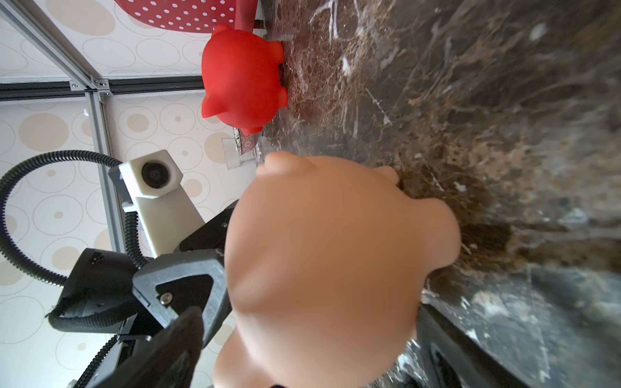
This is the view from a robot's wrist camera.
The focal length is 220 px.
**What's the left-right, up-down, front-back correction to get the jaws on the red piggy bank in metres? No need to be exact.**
0.08 meters to the left, 0.07 meters up, 0.23 meters forward

